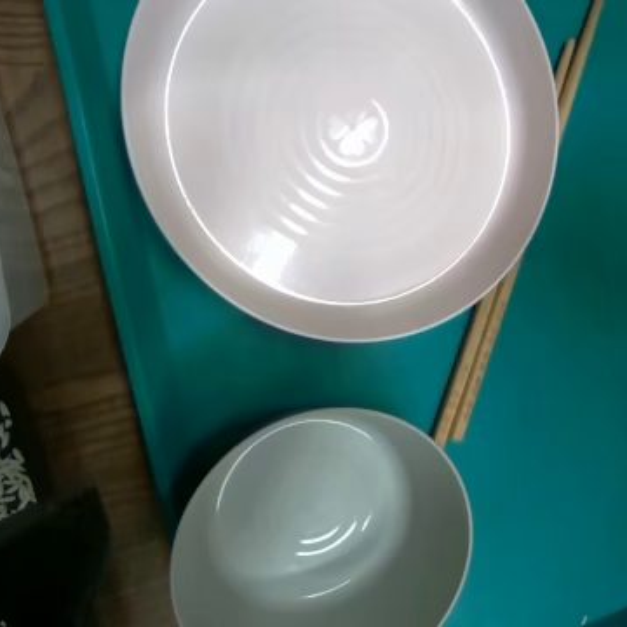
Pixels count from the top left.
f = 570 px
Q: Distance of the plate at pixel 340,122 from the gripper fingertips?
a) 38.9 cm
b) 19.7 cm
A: b)
